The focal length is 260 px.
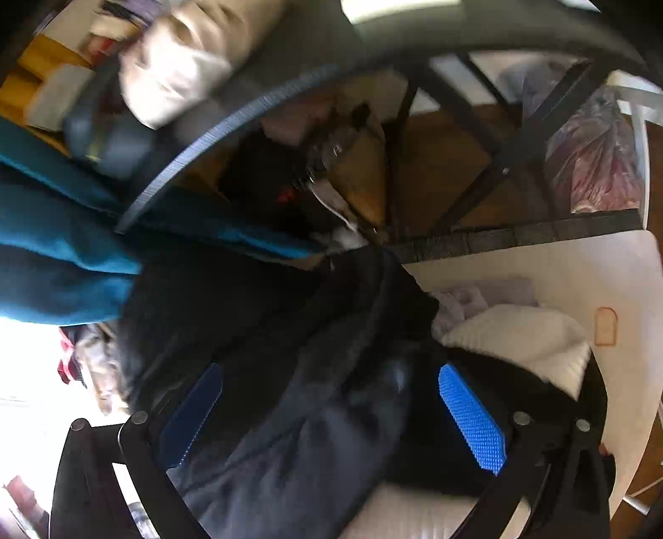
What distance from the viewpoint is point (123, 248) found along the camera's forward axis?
0.30 meters

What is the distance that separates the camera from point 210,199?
0.43 metres

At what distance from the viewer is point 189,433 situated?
0.07 m

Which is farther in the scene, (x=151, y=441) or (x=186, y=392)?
(x=186, y=392)

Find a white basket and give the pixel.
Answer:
(585, 266)

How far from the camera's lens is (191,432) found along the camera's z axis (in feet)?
0.23

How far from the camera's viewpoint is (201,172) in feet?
1.47

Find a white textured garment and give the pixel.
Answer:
(522, 337)

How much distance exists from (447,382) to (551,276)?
0.580 ft

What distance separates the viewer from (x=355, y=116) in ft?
1.54

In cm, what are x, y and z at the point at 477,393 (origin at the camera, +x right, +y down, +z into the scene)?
(5.3, 4.4, 7.5)

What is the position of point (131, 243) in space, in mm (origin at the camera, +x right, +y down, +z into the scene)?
(-308, -45, 312)

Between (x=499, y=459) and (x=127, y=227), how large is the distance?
1.462 ft

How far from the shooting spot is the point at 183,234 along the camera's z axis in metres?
0.40

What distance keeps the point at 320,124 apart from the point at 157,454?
1.685 ft

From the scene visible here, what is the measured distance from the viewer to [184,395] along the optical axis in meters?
0.08
